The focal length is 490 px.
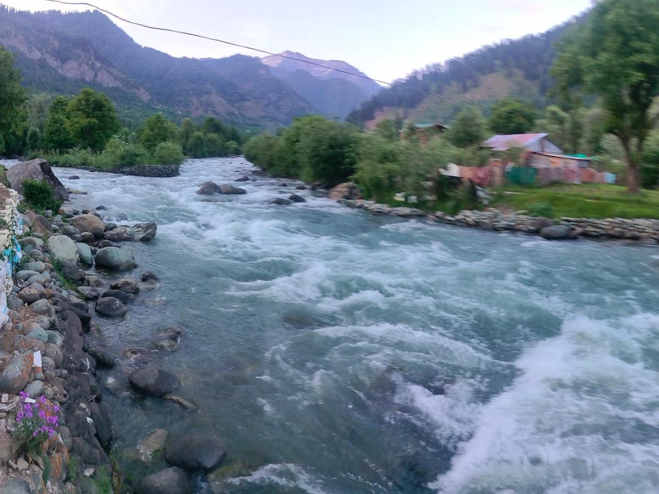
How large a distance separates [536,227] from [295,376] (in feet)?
63.4

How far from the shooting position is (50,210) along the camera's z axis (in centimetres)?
1986

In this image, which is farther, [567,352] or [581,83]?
[581,83]

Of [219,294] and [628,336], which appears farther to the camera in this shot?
[219,294]

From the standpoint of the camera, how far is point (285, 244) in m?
20.4

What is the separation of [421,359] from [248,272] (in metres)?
7.64

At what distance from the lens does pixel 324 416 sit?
848 cm

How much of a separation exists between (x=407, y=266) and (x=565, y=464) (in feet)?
35.5

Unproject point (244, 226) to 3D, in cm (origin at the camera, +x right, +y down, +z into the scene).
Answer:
(-406, -96, 2354)

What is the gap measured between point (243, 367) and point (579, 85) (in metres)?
25.9

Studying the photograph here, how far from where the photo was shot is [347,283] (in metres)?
15.3

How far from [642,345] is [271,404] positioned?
29.0 ft

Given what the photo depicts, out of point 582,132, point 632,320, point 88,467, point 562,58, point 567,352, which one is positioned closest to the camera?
point 88,467

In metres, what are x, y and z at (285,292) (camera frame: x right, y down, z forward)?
(-1.26, 1.32, 14.36)

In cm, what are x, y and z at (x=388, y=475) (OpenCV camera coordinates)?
(87, 336, 719)

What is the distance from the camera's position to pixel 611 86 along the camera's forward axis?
2364cm

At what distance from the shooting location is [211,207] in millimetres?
29032

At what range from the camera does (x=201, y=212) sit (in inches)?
1064

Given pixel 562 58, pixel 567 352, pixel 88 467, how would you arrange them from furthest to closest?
pixel 562 58 → pixel 567 352 → pixel 88 467

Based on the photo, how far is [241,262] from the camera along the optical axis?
17.4 meters

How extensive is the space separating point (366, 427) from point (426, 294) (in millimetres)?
7017

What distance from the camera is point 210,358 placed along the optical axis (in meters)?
10.2

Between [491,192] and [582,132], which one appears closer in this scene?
[491,192]
